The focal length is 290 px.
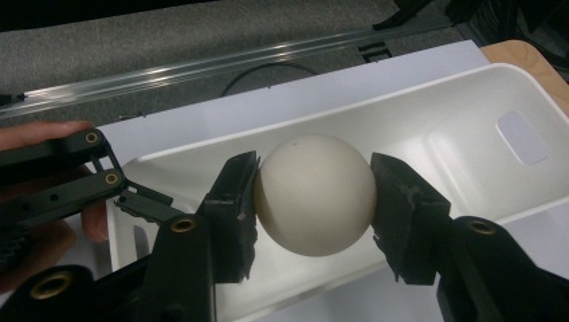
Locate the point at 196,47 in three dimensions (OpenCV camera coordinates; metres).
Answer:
(-0.359, -0.473, 1.204)

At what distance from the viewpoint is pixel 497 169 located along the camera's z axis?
9.17 inches

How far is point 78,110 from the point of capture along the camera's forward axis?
108.9cm

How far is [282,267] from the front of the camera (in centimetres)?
23.3

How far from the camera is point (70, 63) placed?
1.159m

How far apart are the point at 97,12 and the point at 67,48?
209 mm

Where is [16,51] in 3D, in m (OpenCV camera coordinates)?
(-1.065, -0.440, 1.159)

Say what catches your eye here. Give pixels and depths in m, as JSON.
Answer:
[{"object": "white plastic bin", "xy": [471, 101], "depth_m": 0.231}, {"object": "white ball", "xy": [316, 176], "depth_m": 0.084}]

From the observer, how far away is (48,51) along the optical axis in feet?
3.847

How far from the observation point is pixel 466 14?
1.194m

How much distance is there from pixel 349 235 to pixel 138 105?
1.186 m

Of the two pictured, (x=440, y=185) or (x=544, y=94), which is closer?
(x=544, y=94)

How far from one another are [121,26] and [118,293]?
1.479m

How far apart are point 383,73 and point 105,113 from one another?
1094 millimetres

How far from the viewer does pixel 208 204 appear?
7.4 centimetres

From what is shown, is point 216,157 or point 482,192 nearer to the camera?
point 216,157

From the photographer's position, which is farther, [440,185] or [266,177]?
[440,185]

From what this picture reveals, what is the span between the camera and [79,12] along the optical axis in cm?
110.5
